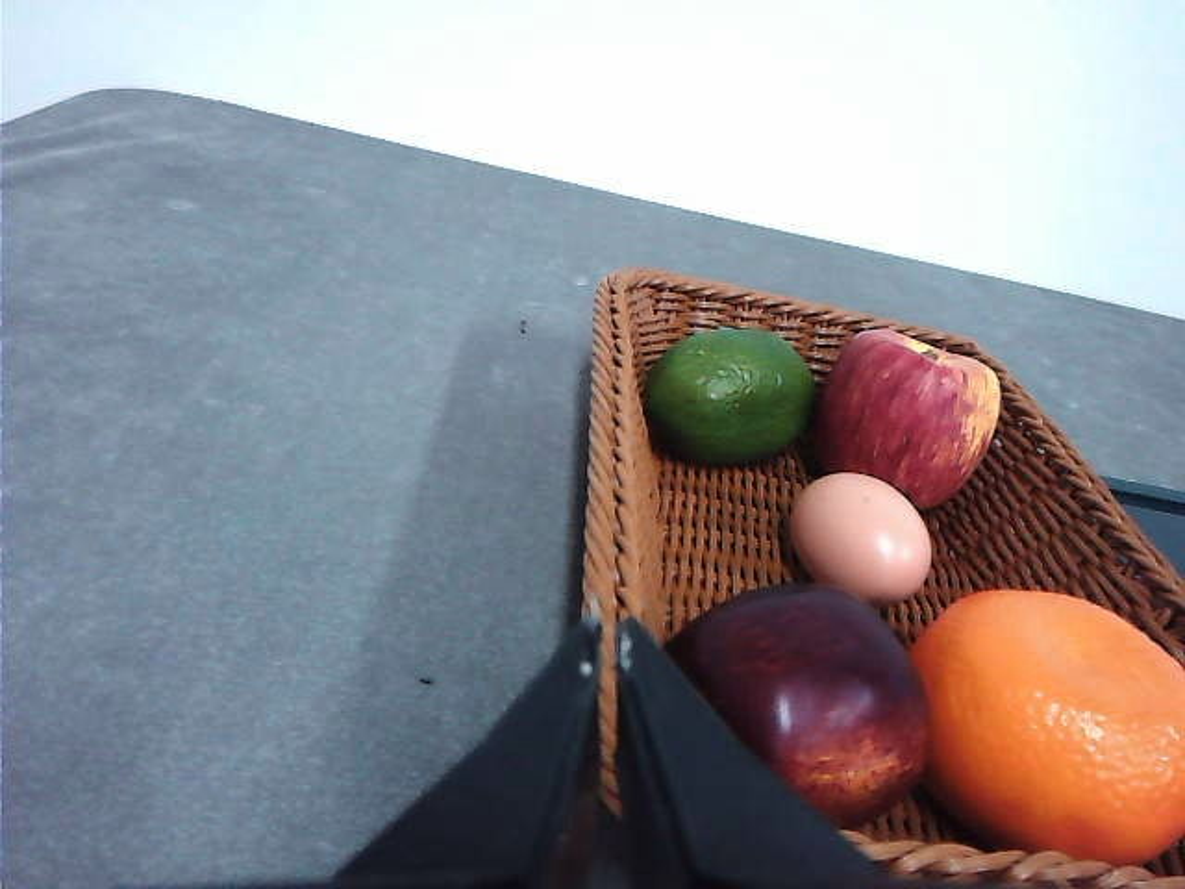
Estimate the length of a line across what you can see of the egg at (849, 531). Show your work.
Real size ≈ 5.0 cm
Endpoints: (793, 510), (930, 562)
Size in the image = sqrt((930 - 793)^2 + (562 - 510)^2) = 147 px
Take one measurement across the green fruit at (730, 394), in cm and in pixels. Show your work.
Real size ≈ 5.7 cm
Endpoints: (730, 328), (730, 465)
Size in the image = 465 - 328 = 137 px
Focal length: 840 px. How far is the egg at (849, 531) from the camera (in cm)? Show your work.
Distance from the camera = focal length * real size / size in the image = 840 * 5.0 / 147 = 28.6 cm
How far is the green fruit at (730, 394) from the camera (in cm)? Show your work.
Distance from the camera = focal length * real size / size in the image = 840 * 5.7 / 137 = 34.9 cm
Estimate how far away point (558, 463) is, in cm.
36.3
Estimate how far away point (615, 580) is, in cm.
21.6
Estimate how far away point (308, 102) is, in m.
0.671
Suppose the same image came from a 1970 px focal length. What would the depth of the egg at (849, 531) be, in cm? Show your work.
Distance from the camera = focal length * real size / size in the image = 1970 * 5.0 / 147 = 67.0 cm
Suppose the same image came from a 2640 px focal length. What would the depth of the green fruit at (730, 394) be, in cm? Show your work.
Distance from the camera = focal length * real size / size in the image = 2640 * 5.7 / 137 = 109.8 cm
